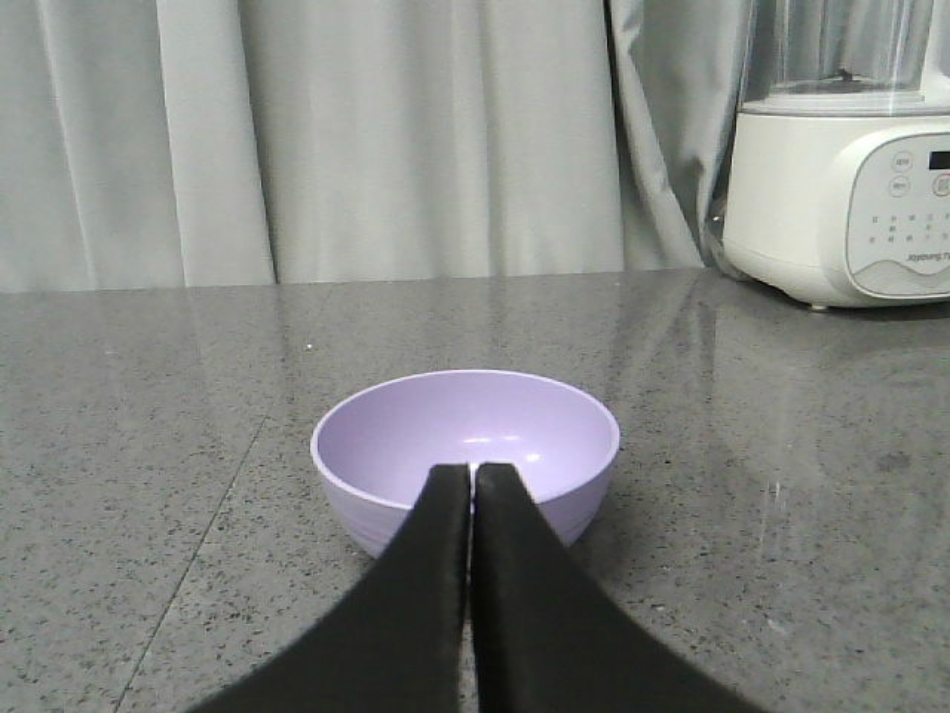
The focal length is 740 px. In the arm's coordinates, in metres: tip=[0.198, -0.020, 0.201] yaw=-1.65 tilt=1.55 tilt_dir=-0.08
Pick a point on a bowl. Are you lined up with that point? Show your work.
Bowl: pixel (463, 447)
Spot straight below the gripper: below the image
Gap right in the image ~ 0.000 m
Gap up in the image ~ 0.230 m
Image right, in the arm's axes = (cos(yaw), sin(yaw)) = (cos(-1.65), sin(-1.65)) = (-0.079, -0.997)
Image up, in the arm's axes = (-sin(yaw), cos(yaw)) = (0.997, -0.079)
Move = gap right * image right + gap up * image up = 0.000 * (-0.079, -0.997) + 0.230 * (0.997, -0.079) = (0.229, -0.018) m
Goal = tip + move = (0.198, -0.020) + (0.229, -0.018) = (0.427, -0.038) m
Length of the move = sqrt(0.229**2 + (-0.018)**2) = 0.230 m
Lined up (within 0.02 m)? 0.230 >= 0.02, so no
